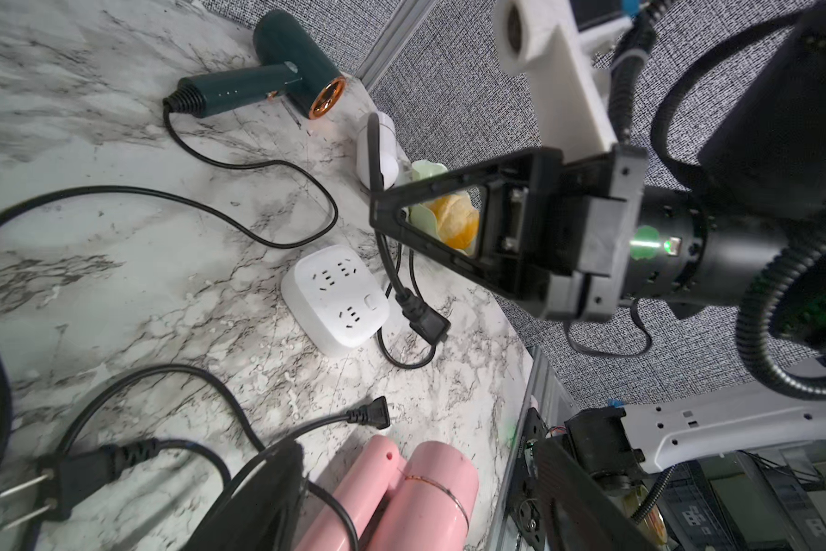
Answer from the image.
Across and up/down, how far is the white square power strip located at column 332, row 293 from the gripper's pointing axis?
7.8 cm left, 5.7 cm down
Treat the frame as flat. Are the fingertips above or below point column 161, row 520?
above
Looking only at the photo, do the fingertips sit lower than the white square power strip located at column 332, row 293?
yes
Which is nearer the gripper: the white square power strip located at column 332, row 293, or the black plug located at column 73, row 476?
black plug
